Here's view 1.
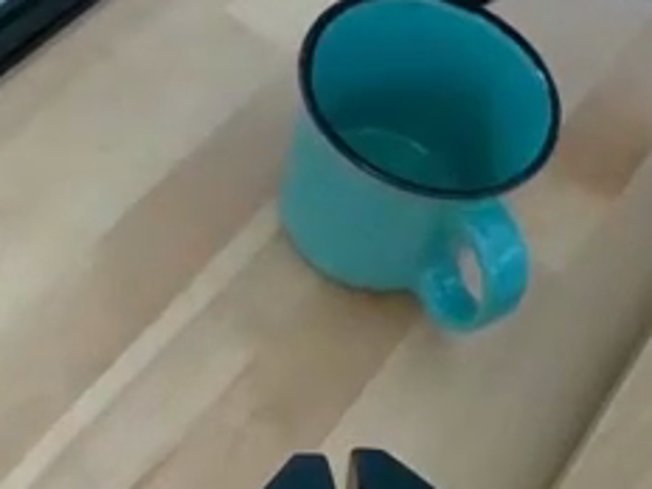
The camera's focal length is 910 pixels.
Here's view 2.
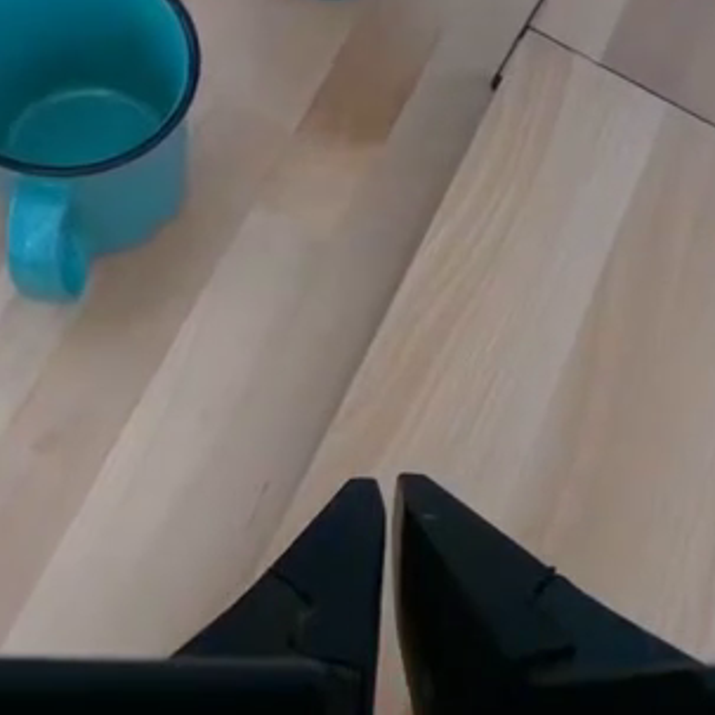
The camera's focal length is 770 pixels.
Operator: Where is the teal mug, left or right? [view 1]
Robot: right
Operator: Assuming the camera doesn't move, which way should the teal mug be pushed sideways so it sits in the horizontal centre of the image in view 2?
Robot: right
